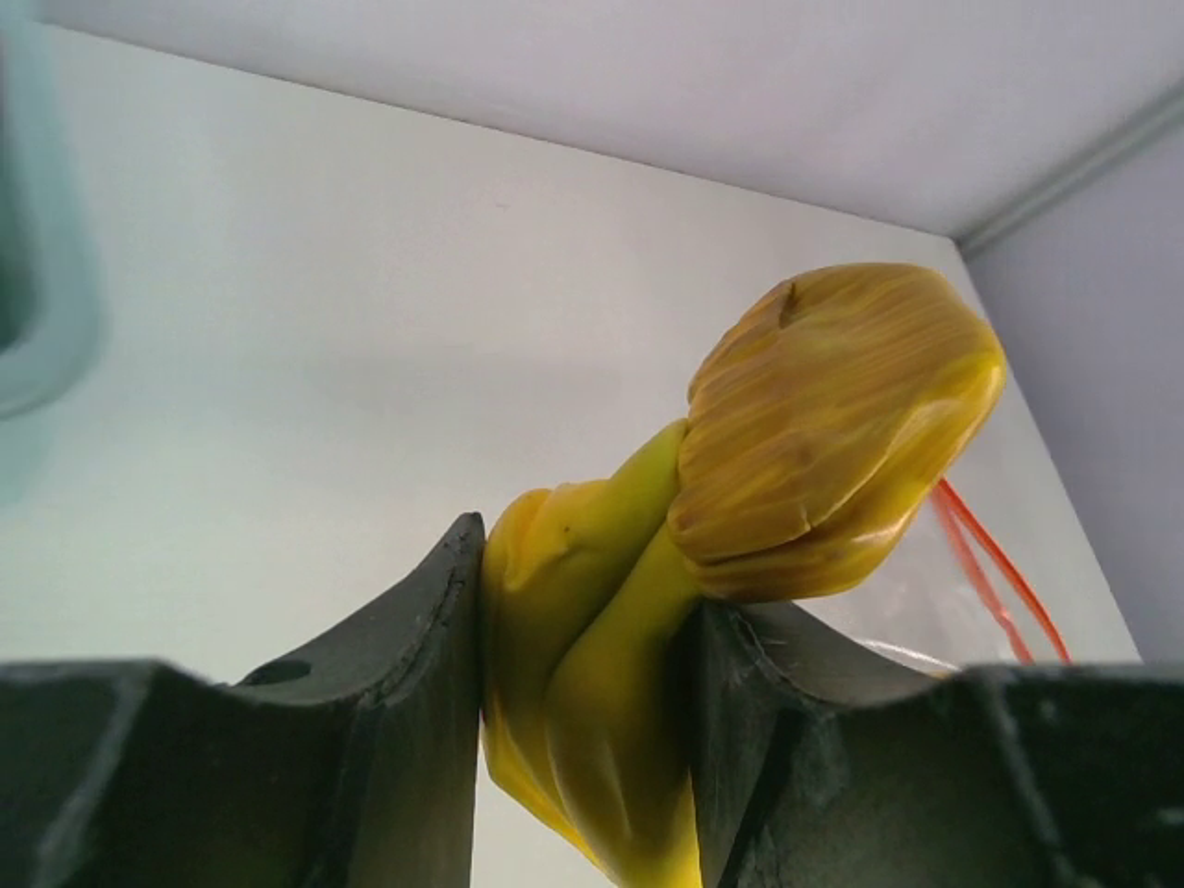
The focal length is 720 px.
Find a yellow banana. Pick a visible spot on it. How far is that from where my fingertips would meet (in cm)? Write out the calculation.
Where the fingertips would meet: at (586, 535), depth: about 14.9 cm
Yellow banana: at (844, 393), depth: about 8.8 cm
Ahead = object depth - fingertip depth = 8.8 - 14.9 = -6.1 cm
Right of the fingertips: about 3.2 cm
Down from the fingertips: about -2.5 cm
Total distance = sqrt(ahead^2 + right^2 + down^2) = sqrt((-6.1)^2 + 3.2^2 + (-2.5)^2) = 7.3 cm
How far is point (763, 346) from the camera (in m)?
0.099
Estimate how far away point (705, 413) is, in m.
0.100
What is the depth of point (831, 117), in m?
0.607
